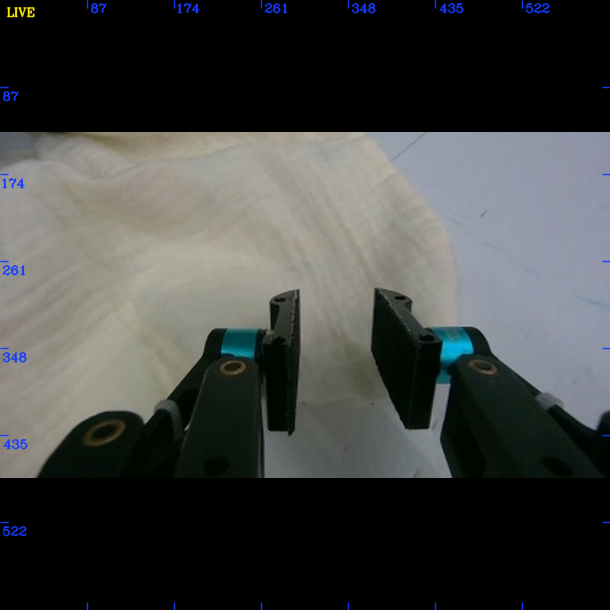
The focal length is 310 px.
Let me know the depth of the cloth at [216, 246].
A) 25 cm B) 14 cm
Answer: B
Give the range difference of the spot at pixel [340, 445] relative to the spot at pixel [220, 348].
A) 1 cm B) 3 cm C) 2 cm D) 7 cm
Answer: B
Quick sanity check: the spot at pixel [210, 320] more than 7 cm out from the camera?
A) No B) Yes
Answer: B
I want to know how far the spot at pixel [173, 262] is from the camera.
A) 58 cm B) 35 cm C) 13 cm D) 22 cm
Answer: C
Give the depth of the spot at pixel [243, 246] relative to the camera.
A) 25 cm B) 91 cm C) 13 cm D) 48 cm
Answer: C
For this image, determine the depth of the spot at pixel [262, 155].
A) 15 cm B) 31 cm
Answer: A
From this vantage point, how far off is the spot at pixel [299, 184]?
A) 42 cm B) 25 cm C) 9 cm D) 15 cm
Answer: D
